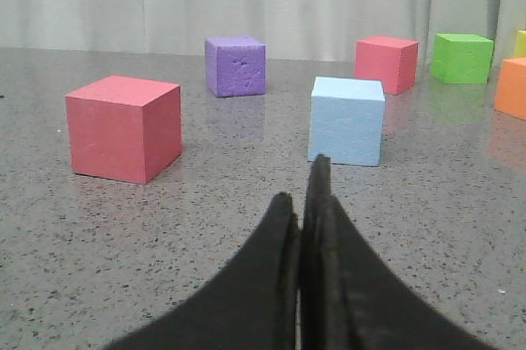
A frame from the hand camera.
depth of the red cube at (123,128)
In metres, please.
Depth: 0.349 metres.
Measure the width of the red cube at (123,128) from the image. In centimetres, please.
I'd say 8.2 centimetres.
